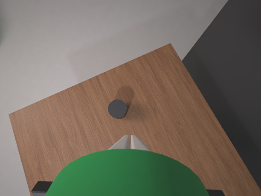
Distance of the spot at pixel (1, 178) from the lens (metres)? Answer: 1.18 metres
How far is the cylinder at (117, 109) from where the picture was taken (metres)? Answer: 0.41 metres
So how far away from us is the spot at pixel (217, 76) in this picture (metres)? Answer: 0.65 metres
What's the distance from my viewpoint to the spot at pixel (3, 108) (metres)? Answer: 1.33 metres
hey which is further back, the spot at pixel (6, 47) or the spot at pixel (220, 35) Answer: The spot at pixel (6, 47)
